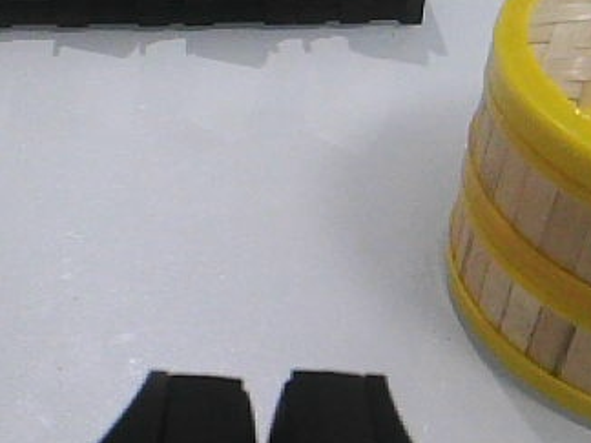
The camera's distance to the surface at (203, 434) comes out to 98 mm.
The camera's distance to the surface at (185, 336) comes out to 450 mm.
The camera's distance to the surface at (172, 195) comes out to 533 mm.
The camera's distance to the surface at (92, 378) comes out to 427 mm.
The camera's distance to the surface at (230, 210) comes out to 525 mm.
